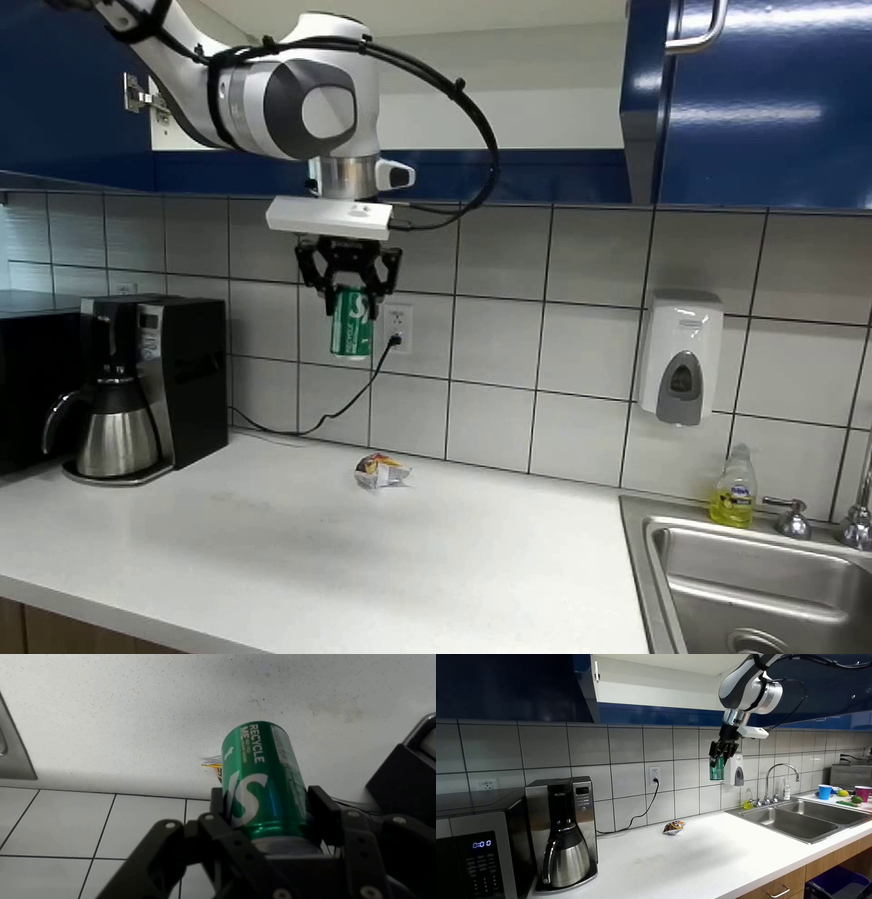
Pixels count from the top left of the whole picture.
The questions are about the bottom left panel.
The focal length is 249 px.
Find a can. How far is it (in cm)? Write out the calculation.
Location: (262, 766)
Opposite edges: (224, 798), (303, 783)
Span in pixels = √((303 − 224)² + (798 − 783)²) = 80 px
Real span ≈ 5.0 cm
Distance = focal length × real span / span in pixels = 249 × 5.0 / 80 = 15.6 cm
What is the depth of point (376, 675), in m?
0.521
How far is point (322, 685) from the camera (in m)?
0.530
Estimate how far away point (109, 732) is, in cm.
58.1
